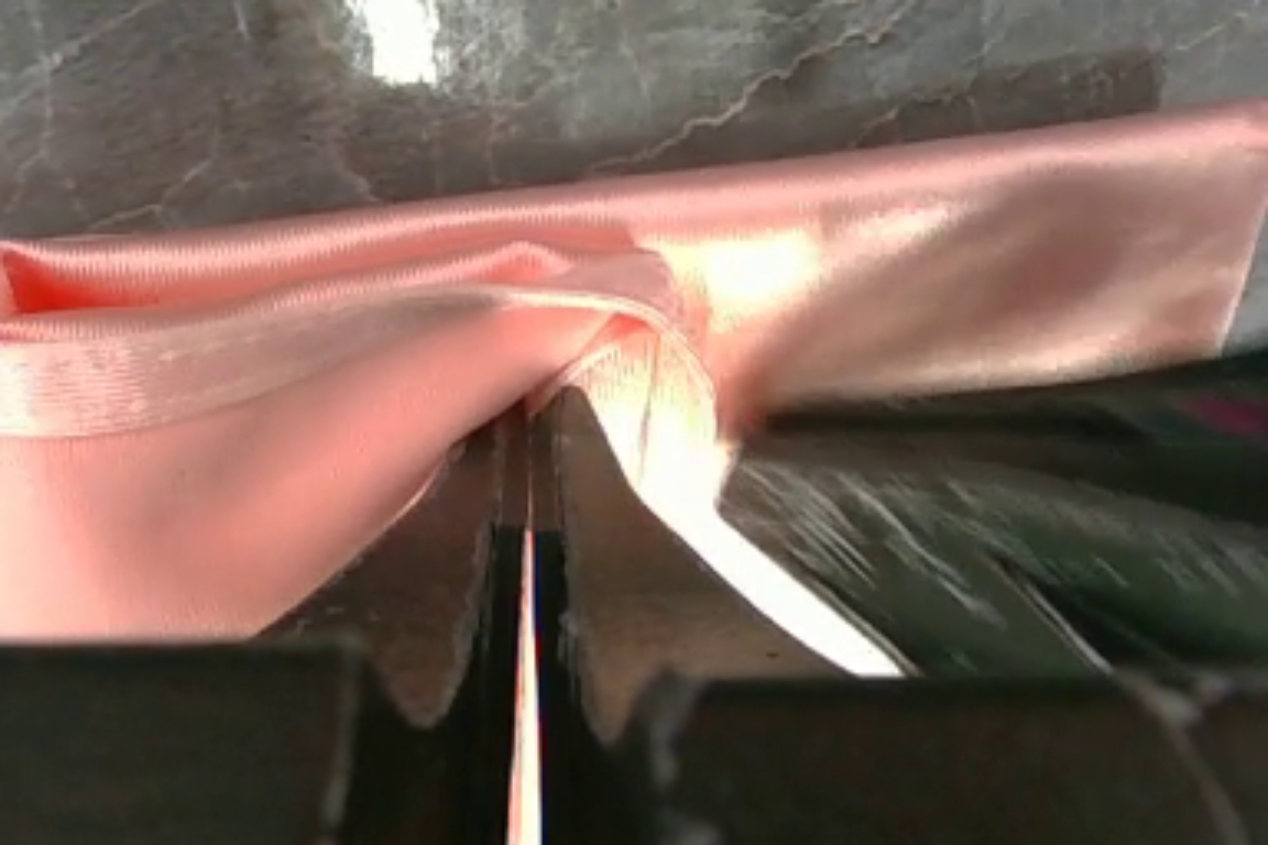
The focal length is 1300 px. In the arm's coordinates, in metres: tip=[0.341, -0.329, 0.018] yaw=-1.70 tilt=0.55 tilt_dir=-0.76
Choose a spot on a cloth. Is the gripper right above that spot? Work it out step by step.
Cloth: pixel (173, 420)
Going straight down, the gripper lands at: (510, 386)
Error right in the picture ≈ -0.039 m
Error up in the picture ≈ 0.009 m, ignoring height (the point only appears below the landing spot because of the viewpoint)
Picture right, in the arm's axes = (cos(yaw), sin(yaw)) = (cos(-1.70), sin(-1.70)) = (-0.129, -0.992)
Picture up, in the arm's axes = (-sin(yaw), cos(yaw)) = (0.992, -0.129)
Move = error right * picture right + error up * picture up = -0.039 * (-0.129, -0.992) + 0.009 * (0.992, -0.129) = (0.014, 0.038) m
Target = tip + move = (0.341, -0.329) + (0.014, 0.038) = (0.355, -0.291) m
Length of the move = sqrt(0.014^2 + 0.038^2) = 0.040 m
Lined up (within 0.02 m)? 0.040 >= 0.02, so no
